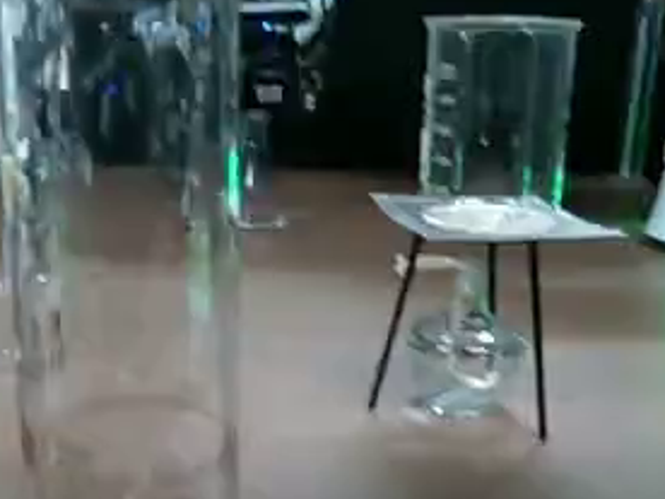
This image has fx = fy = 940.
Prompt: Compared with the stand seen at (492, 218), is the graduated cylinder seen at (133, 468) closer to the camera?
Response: yes

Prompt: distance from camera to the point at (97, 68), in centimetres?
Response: approx. 11.1 centimetres

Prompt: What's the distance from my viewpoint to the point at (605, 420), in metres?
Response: approx. 0.611 metres

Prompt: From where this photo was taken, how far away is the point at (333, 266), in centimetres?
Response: approx. 101.3 centimetres

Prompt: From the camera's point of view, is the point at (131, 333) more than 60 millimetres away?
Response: yes

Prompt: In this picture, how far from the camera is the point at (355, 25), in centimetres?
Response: approx. 171.1 centimetres

